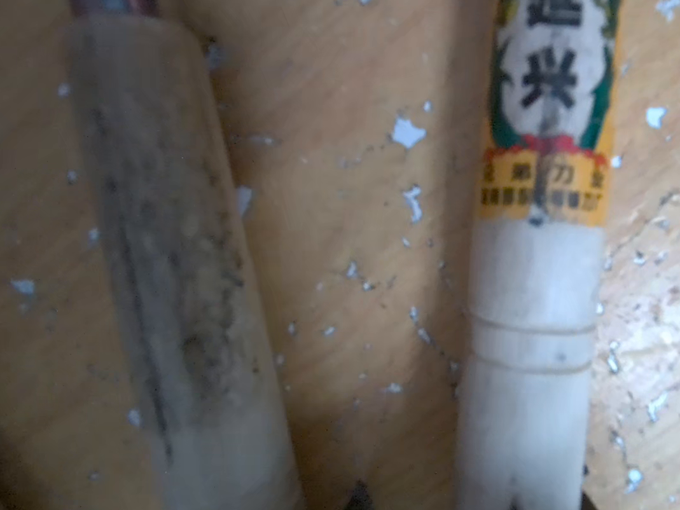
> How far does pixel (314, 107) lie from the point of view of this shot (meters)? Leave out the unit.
0.090
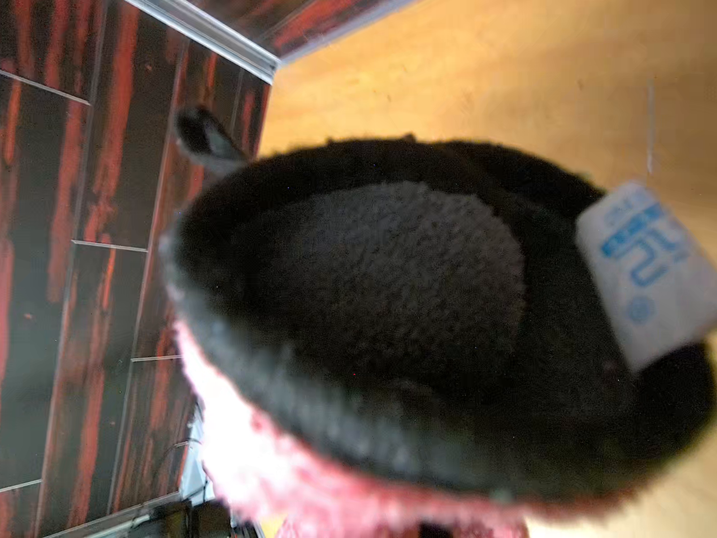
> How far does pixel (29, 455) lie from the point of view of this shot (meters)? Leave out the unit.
0.594
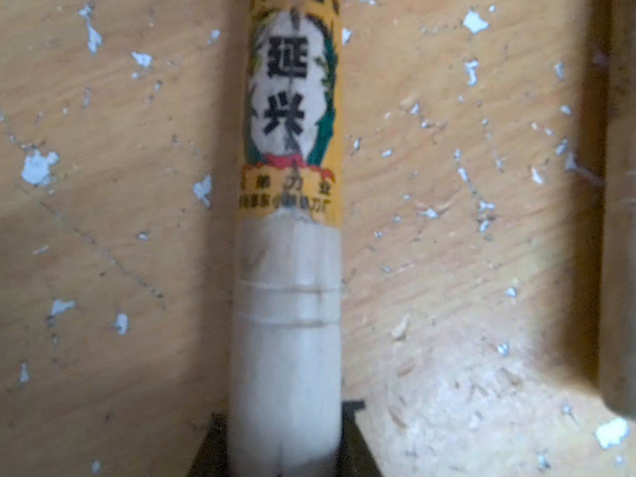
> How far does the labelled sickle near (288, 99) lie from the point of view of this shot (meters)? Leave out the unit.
0.086
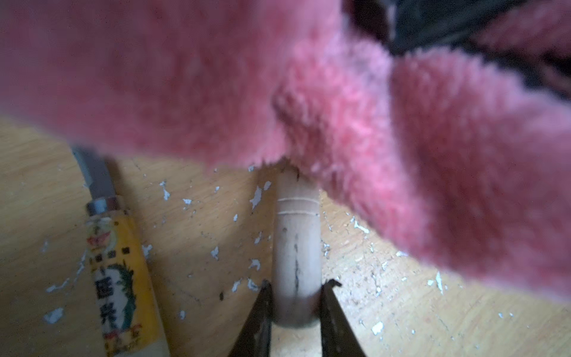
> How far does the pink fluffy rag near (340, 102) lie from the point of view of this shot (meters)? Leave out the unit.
0.055
